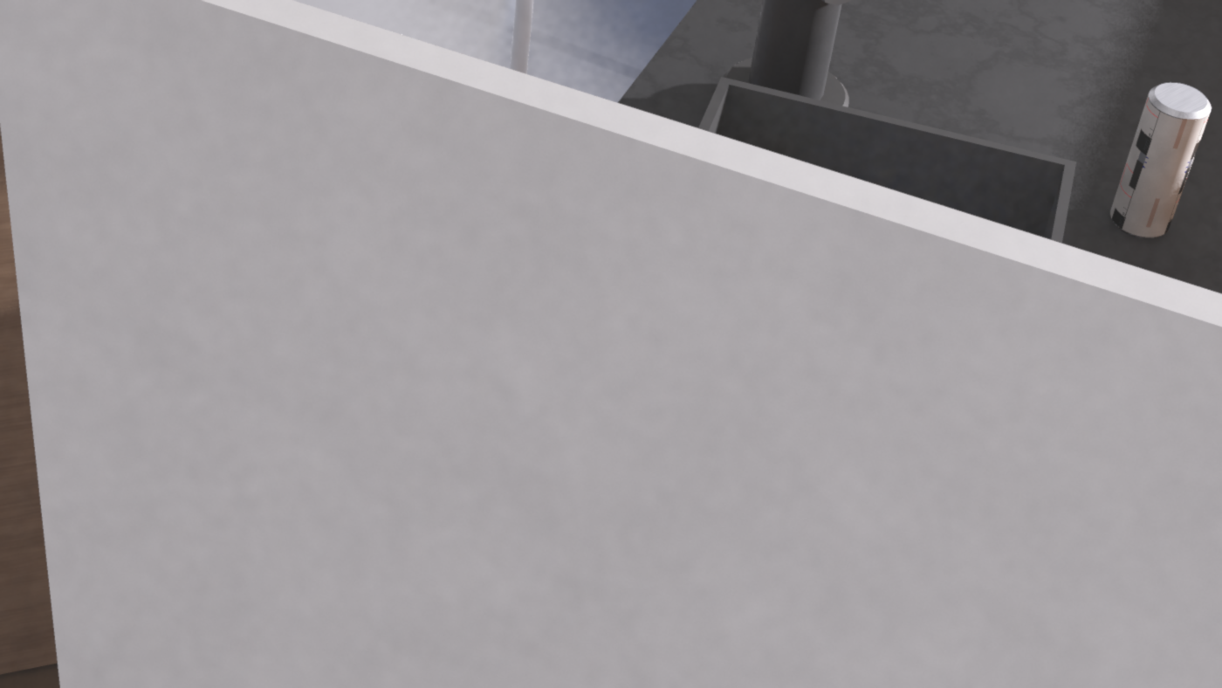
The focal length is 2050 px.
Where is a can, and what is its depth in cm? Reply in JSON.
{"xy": [1159, 160], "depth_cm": 174.8}
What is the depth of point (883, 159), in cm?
170.8
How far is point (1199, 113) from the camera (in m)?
1.722
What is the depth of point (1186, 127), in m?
1.724
